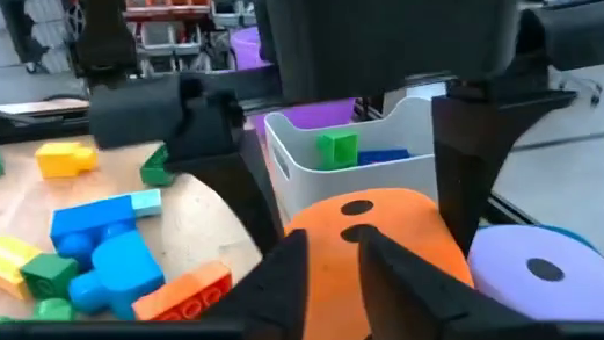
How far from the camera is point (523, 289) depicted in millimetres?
183

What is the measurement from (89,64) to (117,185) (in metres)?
0.14

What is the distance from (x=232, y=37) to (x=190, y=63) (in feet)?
5.66

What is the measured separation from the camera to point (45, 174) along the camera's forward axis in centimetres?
42.7

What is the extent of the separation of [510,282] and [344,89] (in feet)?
0.52

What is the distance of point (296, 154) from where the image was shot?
412mm

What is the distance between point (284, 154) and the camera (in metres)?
0.31

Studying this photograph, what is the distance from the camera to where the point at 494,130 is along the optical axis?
13.5cm

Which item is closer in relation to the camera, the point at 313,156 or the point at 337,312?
the point at 337,312

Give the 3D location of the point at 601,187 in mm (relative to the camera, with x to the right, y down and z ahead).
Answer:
(1606, 94, 2024)

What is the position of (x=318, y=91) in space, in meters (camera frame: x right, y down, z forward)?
(0.003, -0.017, 0.081)

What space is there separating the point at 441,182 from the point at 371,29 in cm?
10.7

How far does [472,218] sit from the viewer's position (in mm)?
152

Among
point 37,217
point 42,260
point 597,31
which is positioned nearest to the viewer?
point 597,31

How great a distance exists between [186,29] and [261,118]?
5.807ft

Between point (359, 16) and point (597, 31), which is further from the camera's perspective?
point (597, 31)

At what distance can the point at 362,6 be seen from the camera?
7.2cm

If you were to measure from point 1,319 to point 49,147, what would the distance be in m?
0.25

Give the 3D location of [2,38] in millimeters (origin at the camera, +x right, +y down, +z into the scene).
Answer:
(-3308, -1449, 4073)

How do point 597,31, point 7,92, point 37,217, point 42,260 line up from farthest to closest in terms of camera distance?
point 7,92, point 37,217, point 42,260, point 597,31

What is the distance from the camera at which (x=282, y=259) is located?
0.266 feet

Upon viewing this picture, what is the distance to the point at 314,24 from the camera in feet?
0.24
